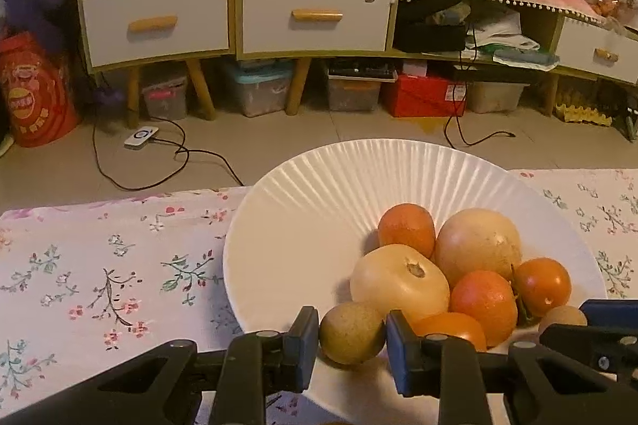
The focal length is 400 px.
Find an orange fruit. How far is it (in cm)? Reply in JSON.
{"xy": [484, 296], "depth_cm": 17.9}
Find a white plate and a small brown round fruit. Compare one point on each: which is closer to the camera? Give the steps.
White plate: at (302, 228), depth: about 22.9 cm
Small brown round fruit: at (352, 334), depth: about 14.5 cm
Comparison: 14.5 < 22.9
Closer to the camera: small brown round fruit
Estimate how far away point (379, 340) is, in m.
0.147
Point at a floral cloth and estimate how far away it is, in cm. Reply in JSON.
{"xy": [60, 293], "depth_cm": 19.7}
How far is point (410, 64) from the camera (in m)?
1.024
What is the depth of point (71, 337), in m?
0.177
